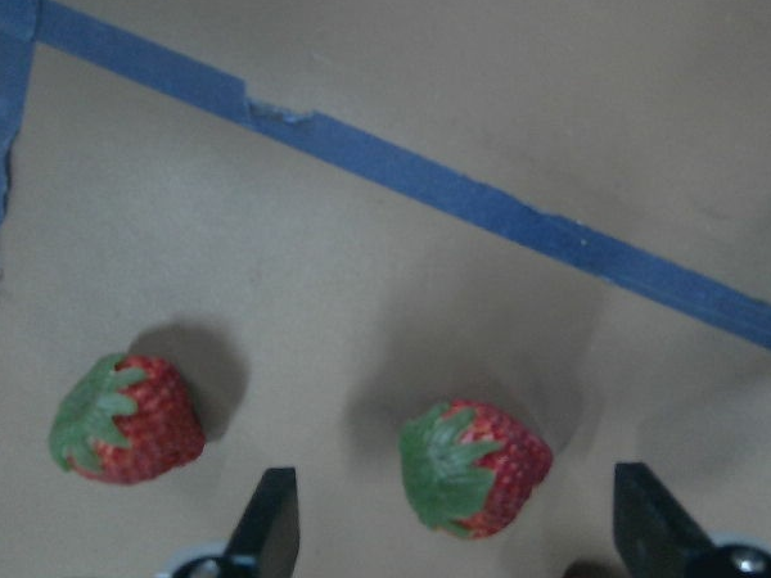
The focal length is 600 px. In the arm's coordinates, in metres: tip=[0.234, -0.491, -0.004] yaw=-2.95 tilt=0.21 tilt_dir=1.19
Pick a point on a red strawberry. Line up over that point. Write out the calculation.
Red strawberry: pixel (473, 463)
Going straight down, the gripper lands at: (453, 481)
Gap right in the image ≈ 0.005 m
Gap up in the image ≈ 0.025 m
Image right, in the arm's axes = (cos(yaw), sin(yaw)) = (cos(-2.95), sin(-2.95)) = (-0.982, -0.190)
Image up, in the arm's axes = (-sin(yaw), cos(yaw)) = (0.190, -0.982)
Move = gap right * image right + gap up * image up = 0.005 * (-0.982, -0.190) + 0.025 * (0.190, -0.982) = (0.000, -0.026) m
Target = tip + move = (0.234, -0.491) + (0.000, -0.026) = (0.234, -0.517) m
Length of the move = sqrt(0.000^2 + (-0.026)^2) = 0.026 m
Lined up already (within 0.02 m)? 0.026 >= 0.02, so no
